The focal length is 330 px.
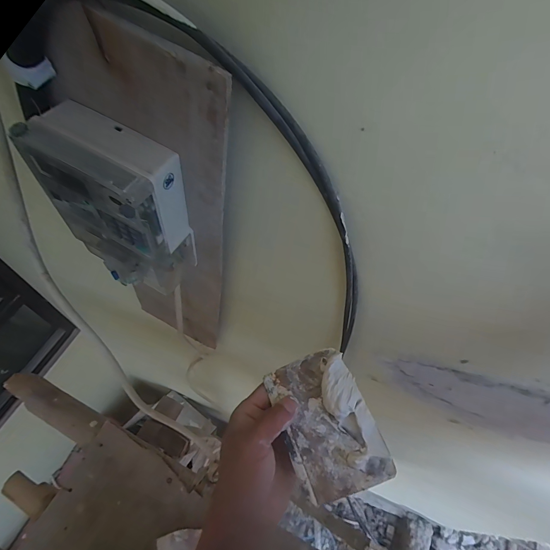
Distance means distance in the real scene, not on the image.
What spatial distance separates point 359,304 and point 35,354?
131.5 centimetres

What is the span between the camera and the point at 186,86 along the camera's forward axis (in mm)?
233

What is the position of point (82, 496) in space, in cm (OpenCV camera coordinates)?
(-31.9, 36.7, 53.3)

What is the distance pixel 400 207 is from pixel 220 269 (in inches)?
9.19

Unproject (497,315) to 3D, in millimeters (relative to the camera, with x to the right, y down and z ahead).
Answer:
(239, 44, 353)

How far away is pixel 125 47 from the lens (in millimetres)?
233

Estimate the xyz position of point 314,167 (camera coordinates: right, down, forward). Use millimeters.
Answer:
(32, -86, 265)

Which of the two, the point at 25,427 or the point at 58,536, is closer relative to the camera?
the point at 58,536

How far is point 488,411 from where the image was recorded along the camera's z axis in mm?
468

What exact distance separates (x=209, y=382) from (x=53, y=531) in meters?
0.53

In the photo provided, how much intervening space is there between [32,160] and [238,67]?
0.692ft

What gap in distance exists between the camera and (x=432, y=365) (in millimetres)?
436

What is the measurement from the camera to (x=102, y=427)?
58.9 centimetres

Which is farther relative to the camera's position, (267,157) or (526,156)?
(267,157)

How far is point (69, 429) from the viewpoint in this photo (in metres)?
0.60

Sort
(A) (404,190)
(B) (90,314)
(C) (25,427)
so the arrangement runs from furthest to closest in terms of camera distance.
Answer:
(C) (25,427) > (B) (90,314) > (A) (404,190)

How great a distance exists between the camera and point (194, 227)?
1.255 feet

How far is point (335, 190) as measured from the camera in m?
0.28

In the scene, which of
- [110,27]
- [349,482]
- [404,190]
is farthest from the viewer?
[404,190]

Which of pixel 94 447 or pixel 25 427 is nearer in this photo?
pixel 94 447

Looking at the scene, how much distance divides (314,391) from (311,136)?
0.728ft

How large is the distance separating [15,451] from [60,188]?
4.346 feet

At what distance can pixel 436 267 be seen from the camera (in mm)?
362
